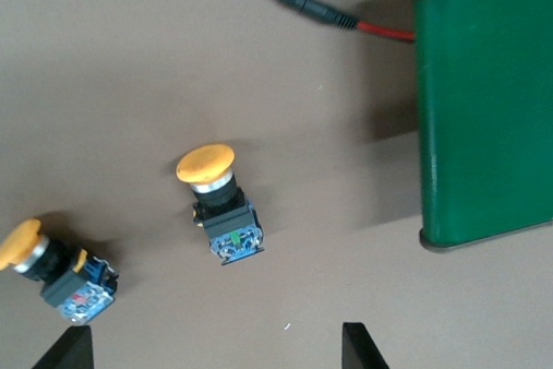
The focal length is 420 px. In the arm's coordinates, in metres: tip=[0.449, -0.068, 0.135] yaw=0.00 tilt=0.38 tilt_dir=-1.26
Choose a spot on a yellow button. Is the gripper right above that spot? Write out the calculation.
Yellow button: pixel (207, 162)
Spot straight below the gripper: (207, 191)
Error right in the picture ≈ 0.002 m
Error up in the picture ≈ 0.017 m
Picture right, in the arm's axes = (cos(yaw), sin(yaw)) = (cos(0.00), sin(0.00)) = (1.000, 0.000)
Picture up, in the arm's axes = (-sin(yaw), cos(yaw)) = (0.000, 1.000)
Move = error right × picture right + error up × picture up = 0.002 × (1.000, 0.000) + 0.017 × (0.000, 1.000) = (0.002, 0.017) m
Goal = tip + move = (0.449, -0.068) + (0.002, 0.017) = (0.451, -0.051) m
Distance to move = √(0.002² + 0.017²) = 0.017 m
Lined up (within 0.02 m)? 0.017 < 0.02, so yes
